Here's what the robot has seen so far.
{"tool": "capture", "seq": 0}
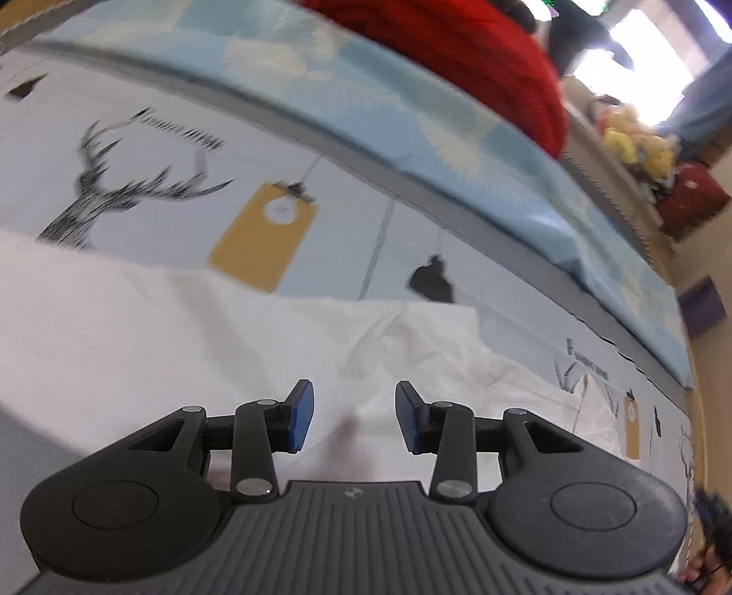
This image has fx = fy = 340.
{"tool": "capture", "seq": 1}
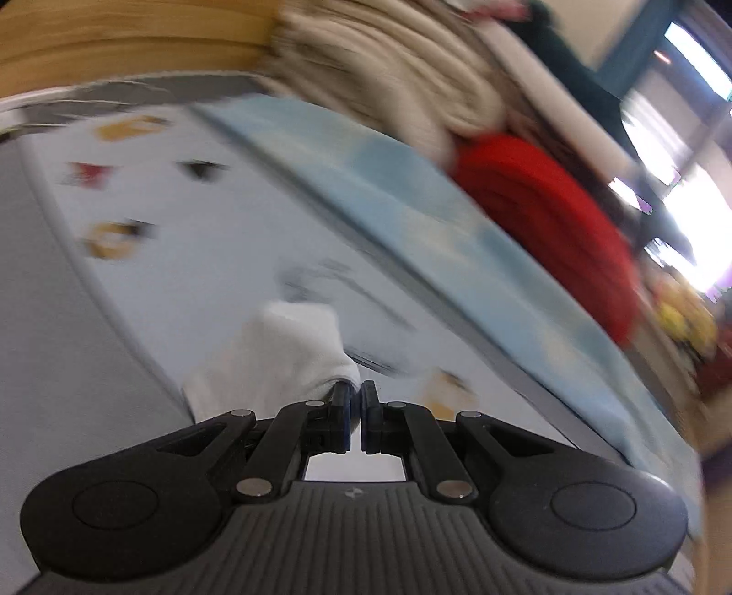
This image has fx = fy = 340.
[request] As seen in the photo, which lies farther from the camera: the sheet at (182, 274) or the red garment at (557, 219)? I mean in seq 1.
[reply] The more distant is the red garment.
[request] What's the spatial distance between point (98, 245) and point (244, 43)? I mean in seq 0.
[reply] approx 0.373 m
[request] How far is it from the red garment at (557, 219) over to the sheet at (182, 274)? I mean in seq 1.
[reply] 0.633 m
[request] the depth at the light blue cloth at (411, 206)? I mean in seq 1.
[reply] Roughly 0.597 m from the viewpoint.
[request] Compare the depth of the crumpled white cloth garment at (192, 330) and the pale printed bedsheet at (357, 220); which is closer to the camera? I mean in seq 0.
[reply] That's the crumpled white cloth garment.
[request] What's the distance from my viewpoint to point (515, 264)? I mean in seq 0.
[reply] Point (515, 264) sits about 0.433 m away.
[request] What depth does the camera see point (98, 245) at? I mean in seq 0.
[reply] Looks like 0.208 m.
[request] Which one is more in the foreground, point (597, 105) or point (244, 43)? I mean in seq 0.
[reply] Point (244, 43) sits closer.
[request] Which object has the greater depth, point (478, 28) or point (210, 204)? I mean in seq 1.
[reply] It would be point (478, 28).
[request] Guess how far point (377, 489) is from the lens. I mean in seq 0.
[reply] Roughly 0.061 m from the viewpoint.
